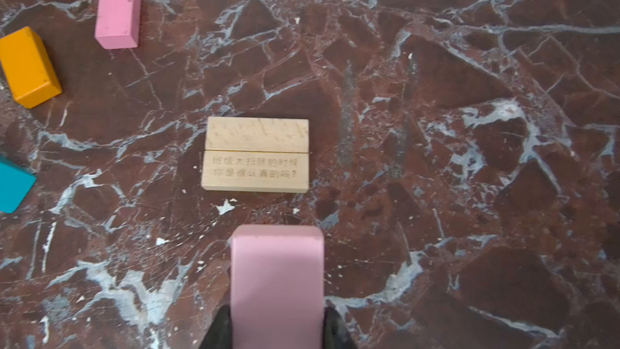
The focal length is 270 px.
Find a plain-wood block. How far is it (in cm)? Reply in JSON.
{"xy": [234, 170], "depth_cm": 19.2}
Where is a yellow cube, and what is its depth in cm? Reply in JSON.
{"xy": [32, 78], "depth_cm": 20.9}
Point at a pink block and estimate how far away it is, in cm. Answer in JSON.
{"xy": [277, 255], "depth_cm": 8.7}
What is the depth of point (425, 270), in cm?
18.9
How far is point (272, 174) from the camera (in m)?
0.191
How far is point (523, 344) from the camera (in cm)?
17.8
